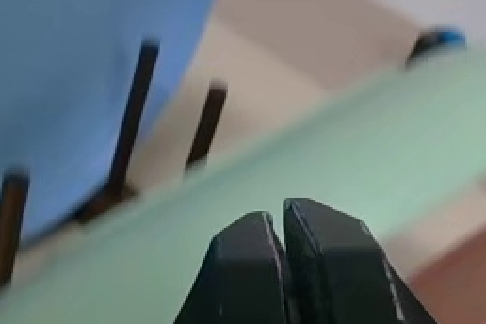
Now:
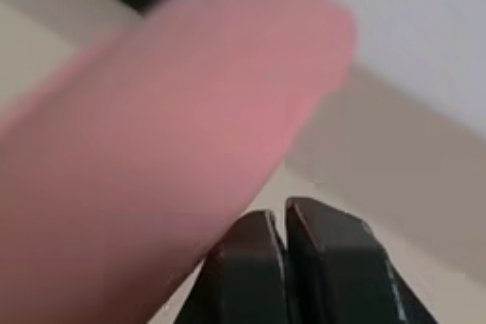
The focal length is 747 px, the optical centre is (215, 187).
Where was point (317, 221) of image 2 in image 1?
on the gripper
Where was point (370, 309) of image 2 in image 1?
on the gripper
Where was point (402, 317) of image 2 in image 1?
on the gripper
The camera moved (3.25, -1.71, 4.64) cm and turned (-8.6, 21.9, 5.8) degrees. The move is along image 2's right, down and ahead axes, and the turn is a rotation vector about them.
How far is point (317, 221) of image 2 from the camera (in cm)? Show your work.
Same point in image 1: it moves with the camera, so can't triangulate
Estimated depth ≈ 8.2 cm
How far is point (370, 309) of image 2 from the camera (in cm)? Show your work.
Same point in image 1: it moves with the camera, so can't triangulate
Estimated depth ≈ 6.9 cm
